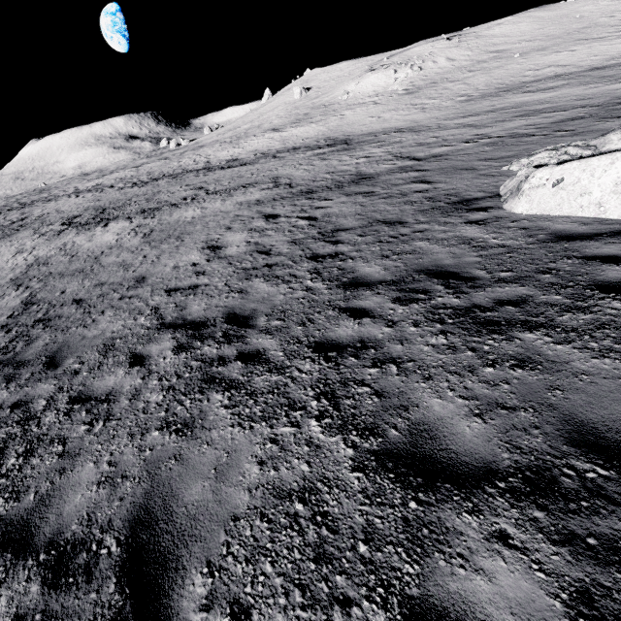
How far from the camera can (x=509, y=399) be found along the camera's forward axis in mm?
3145

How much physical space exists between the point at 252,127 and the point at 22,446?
67209mm

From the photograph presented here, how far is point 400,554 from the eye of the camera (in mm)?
2236

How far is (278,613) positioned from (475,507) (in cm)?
160

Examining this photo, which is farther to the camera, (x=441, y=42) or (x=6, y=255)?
(x=441, y=42)

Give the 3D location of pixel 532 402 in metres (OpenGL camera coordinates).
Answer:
(2.18, -0.90, -3.06)

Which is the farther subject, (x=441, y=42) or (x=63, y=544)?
(x=441, y=42)

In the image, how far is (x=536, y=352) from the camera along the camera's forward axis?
362 cm

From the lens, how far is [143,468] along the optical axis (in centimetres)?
350

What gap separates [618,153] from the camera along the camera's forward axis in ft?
20.7

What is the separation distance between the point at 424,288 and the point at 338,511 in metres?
4.08

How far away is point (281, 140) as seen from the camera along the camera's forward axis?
130ft

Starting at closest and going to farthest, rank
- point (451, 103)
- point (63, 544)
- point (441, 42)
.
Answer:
point (63, 544) → point (451, 103) → point (441, 42)

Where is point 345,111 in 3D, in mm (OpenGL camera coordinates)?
(4926, 27734, -43188)

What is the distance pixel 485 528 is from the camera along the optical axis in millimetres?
2250

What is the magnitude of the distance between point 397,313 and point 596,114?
1970cm

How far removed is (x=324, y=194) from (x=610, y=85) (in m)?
24.0

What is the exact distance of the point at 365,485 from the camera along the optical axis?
107 inches

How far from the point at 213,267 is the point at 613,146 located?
1352cm

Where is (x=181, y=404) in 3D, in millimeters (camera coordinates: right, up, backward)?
(-1795, -1308, -4336)

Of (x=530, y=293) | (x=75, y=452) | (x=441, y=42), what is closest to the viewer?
(x=75, y=452)

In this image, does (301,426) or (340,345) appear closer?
(301,426)

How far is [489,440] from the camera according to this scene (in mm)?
2818
